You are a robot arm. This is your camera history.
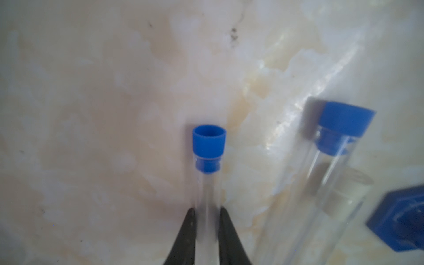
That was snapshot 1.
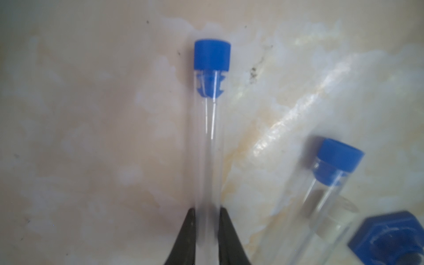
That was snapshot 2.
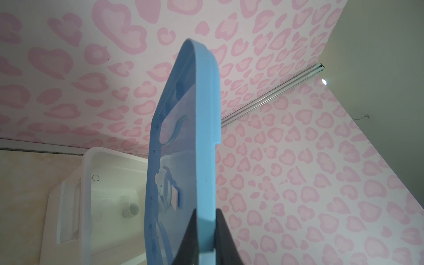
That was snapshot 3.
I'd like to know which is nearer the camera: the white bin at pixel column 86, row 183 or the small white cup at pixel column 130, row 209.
The white bin
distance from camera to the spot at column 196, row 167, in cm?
Approximately 7.9 cm
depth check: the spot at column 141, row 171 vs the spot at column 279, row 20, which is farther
The spot at column 141, row 171
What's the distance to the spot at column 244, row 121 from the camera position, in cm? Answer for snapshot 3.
Approximately 79.8 cm
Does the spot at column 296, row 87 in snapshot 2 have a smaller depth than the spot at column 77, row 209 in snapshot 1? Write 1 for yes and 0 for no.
1
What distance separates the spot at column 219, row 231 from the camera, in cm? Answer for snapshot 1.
Approximately 8.0 cm
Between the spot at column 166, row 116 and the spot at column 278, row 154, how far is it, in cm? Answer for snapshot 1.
Approximately 6.2 cm
